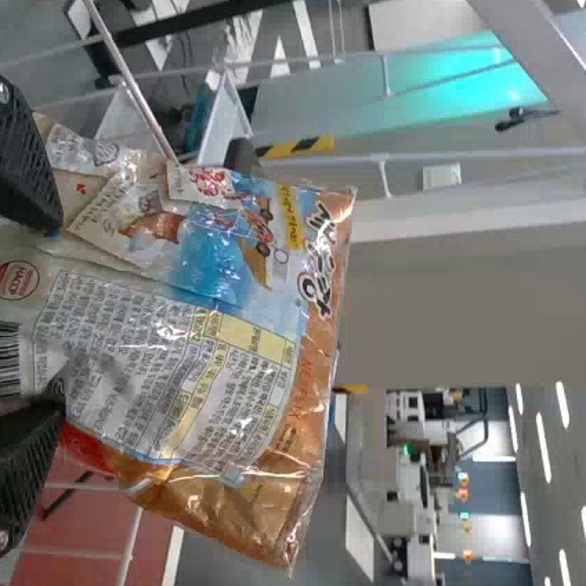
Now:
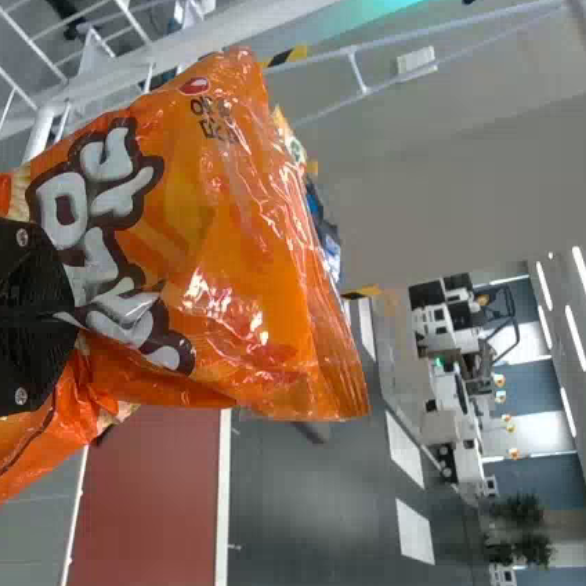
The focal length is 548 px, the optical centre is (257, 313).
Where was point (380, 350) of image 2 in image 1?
[351, 433]
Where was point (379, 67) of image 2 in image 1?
[405, 175]
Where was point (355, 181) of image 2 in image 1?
[364, 283]
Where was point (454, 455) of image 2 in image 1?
[407, 548]
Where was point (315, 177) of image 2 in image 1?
hidden
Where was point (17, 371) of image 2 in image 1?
on the gripper
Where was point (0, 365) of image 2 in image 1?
on the gripper
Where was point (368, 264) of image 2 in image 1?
[360, 363]
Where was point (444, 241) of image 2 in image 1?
[442, 354]
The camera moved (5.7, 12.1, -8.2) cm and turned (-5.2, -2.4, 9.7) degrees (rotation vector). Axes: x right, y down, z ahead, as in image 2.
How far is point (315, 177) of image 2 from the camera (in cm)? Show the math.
In image 1: hidden, so can't triangulate
Estimated depth: about 172.2 cm
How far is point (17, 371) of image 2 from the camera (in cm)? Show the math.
In image 1: it moves with the camera, so can't triangulate
Estimated depth: about 13.8 cm
